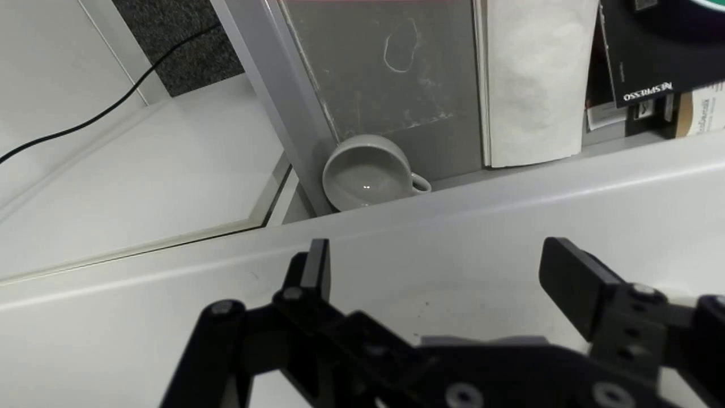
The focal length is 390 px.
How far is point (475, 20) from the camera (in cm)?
35.8
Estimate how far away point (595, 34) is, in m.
0.351
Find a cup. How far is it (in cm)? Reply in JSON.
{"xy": [370, 175], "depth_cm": 44.8}
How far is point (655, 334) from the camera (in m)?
0.090
